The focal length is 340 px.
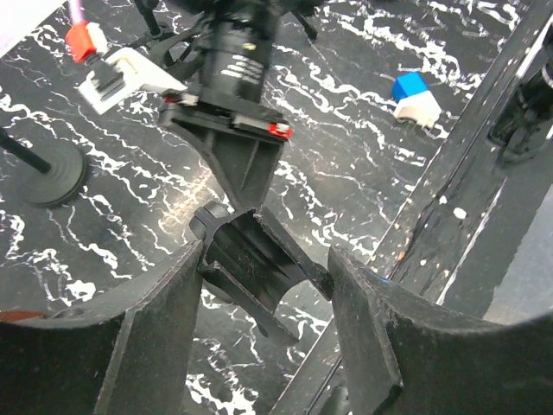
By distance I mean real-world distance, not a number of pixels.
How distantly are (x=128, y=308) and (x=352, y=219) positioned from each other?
42.3 centimetres

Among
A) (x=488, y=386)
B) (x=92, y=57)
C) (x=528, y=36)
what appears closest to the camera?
(x=488, y=386)

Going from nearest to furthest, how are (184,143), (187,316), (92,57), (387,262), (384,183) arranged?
1. (187,316)
2. (92,57)
3. (387,262)
4. (384,183)
5. (184,143)

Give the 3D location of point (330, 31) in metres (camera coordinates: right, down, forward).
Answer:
(0.104, -0.307, 0.577)

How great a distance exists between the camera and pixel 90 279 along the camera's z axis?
46.0 centimetres

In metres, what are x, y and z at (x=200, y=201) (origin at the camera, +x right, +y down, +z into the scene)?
(-0.101, -0.013, 0.490)

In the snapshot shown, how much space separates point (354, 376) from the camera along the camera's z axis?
10.0 centimetres

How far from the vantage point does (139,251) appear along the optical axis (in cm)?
46.9

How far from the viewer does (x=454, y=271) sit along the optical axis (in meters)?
0.445

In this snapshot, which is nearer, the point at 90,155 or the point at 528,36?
the point at 90,155

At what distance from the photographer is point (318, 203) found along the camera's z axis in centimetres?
48.1

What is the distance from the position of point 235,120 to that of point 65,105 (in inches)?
17.27

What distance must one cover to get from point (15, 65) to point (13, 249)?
33.3 cm

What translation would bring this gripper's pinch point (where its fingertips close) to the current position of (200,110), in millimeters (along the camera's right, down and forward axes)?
(-50, -94, 106)

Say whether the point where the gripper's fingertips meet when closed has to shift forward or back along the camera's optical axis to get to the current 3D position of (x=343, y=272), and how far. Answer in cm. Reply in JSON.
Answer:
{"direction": "back", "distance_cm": 3.4}

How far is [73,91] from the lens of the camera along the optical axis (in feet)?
1.832

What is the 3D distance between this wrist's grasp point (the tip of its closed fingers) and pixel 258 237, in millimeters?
7

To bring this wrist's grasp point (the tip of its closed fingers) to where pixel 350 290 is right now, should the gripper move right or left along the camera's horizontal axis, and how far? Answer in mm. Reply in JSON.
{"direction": "right", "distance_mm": 27}

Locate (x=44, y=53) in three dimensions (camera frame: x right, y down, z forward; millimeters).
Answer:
(-396, -276, 587)

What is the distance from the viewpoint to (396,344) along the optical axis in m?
0.069

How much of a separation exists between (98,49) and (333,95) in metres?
0.386

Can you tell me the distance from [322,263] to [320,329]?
0.085m

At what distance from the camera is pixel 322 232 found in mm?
468

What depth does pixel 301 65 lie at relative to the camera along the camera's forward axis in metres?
0.557

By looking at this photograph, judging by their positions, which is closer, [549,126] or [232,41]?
[232,41]

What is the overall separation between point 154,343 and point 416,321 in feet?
0.198
